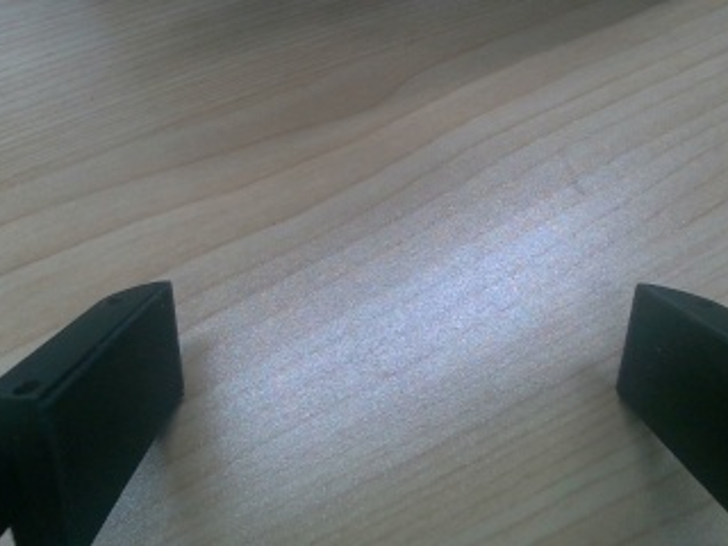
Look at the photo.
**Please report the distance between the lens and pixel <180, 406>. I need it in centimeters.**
10.0 cm

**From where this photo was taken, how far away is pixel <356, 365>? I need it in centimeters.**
12.2 cm

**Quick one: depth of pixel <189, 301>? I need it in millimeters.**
131 mm

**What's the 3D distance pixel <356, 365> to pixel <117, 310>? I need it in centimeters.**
5.8 cm

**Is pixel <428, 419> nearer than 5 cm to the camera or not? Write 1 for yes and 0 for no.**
0

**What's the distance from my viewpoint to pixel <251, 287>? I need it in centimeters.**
13.2 cm

